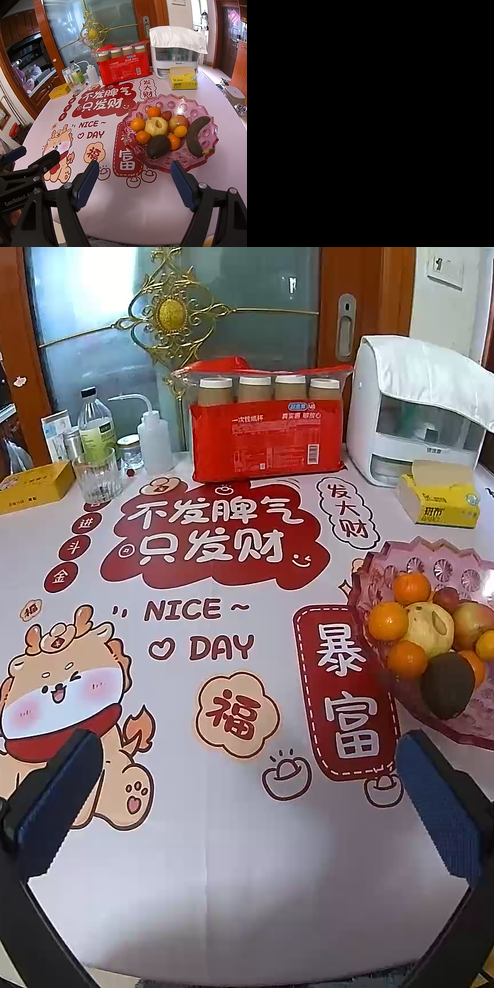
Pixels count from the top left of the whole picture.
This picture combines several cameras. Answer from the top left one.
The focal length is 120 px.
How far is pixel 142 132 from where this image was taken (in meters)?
0.30

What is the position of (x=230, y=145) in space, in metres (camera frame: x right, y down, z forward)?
(0.353, 0.067, 0.259)

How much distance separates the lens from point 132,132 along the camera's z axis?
1.075 ft

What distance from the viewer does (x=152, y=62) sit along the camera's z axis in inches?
23.05

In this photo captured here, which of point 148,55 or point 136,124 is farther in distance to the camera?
point 148,55

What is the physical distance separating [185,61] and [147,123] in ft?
1.42

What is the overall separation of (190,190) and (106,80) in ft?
2.16

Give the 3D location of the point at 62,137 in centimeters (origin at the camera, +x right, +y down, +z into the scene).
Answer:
(-26.6, 5.6, 45.6)

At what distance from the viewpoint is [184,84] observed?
46.8cm

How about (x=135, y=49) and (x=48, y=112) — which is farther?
(x=48, y=112)

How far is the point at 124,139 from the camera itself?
0.29 m

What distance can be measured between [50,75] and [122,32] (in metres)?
1.52

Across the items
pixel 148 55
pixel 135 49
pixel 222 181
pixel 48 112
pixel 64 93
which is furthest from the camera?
pixel 64 93

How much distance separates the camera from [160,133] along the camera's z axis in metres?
0.30

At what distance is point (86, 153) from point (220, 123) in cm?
49.9

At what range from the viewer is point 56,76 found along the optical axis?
1.67 metres

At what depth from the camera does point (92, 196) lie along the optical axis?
0.27m
